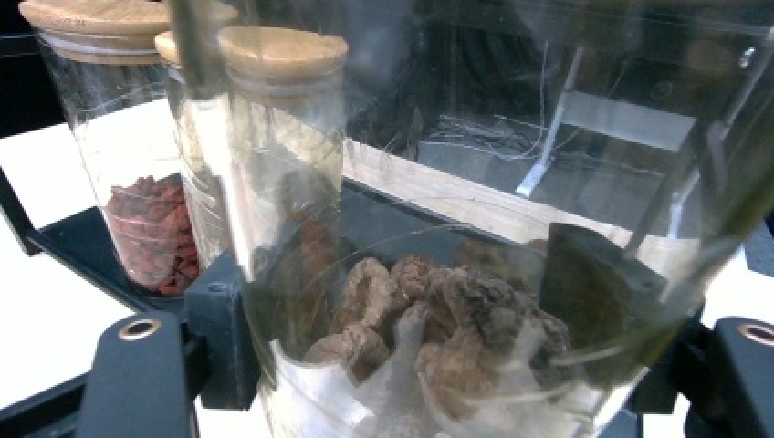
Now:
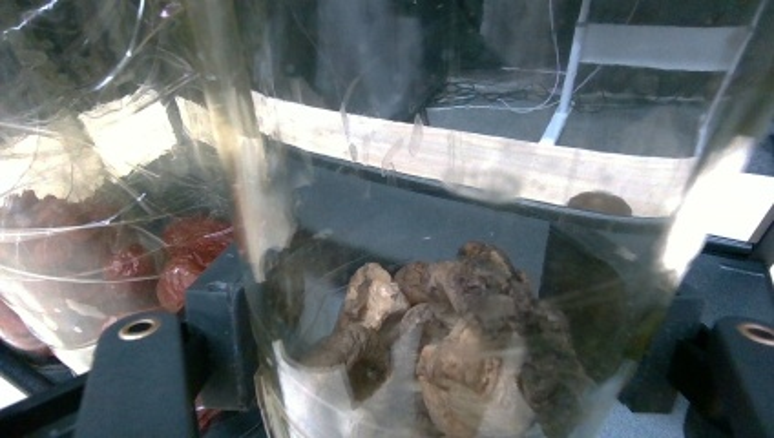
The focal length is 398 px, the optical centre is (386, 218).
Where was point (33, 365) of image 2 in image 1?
[141, 297]
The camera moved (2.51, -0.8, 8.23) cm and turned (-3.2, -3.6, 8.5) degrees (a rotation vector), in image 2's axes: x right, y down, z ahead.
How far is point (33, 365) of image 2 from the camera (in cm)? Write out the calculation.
Same point in image 1: (141, 297)
Lens distortion: small
With the camera's turn undone = (141, 297) rotated by (3.2, 3.6, -8.5) degrees = (189, 304)
Disparity in x = 189 - 33 = 156 px
Pixels from centre = 189 - 386 = -197 px
Depth = (focal length * move right - pixels from centre * move ahead) / disparity = (398 * 2.51 - (-197) * 8.23) / 156 = (998.98 - (-1621.31)) / 156 = 2620.29 / 156 = 16.8 cm
